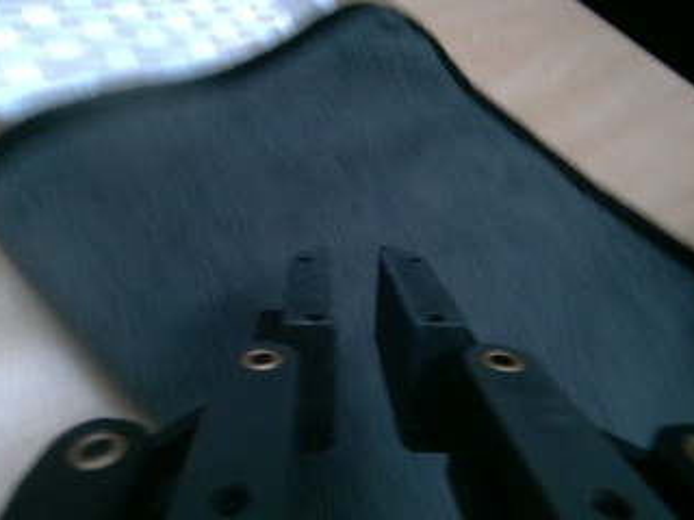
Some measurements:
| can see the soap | False. |
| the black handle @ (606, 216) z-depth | Black handle not found. |
